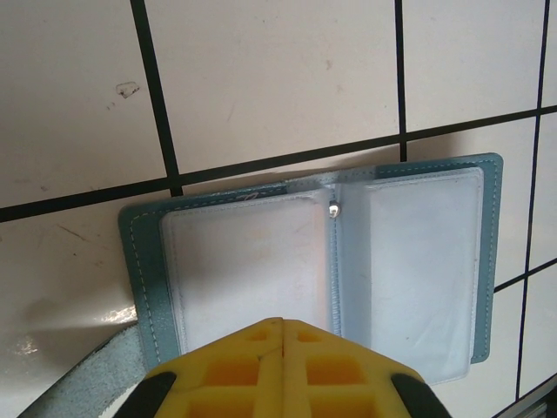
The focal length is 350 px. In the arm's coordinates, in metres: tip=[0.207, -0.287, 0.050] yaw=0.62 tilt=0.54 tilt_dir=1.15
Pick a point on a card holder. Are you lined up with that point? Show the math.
Card holder: pixel (253, 271)
Where the gripper would land: (240, 292)
Gap right in the picture ≈ 0.005 m
Gap up in the picture ≈ 0.007 m
Picture right, in the arm's axes = (cos(yaw), sin(yaw)) = (cos(0.62), sin(0.62)) = (0.814, 0.581)
Picture up, in the arm's axes = (-sin(yaw), cos(yaw)) = (-0.581, 0.814)
Move = gap right * picture right + gap up * picture up = 0.005 * (0.814, 0.581) + 0.007 * (-0.581, 0.814) = (0.000, 0.009) m
Target = tip + move = (0.207, -0.287) + (0.000, 0.009) = (0.207, -0.278) m
Distance to move = sqrt(0.000^2 + 0.009^2) = 0.009 m
Lined up (within 0.02 m)? 0.009 < 0.02, so yes
